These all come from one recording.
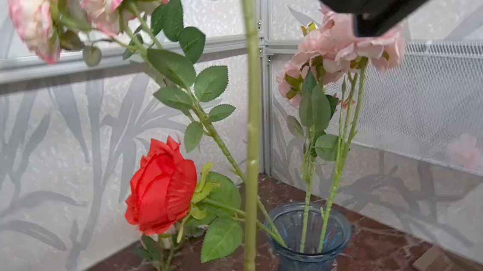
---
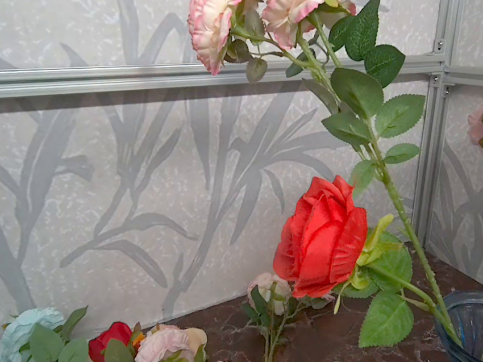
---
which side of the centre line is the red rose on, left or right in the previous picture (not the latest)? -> Left
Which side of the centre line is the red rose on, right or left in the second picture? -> Right
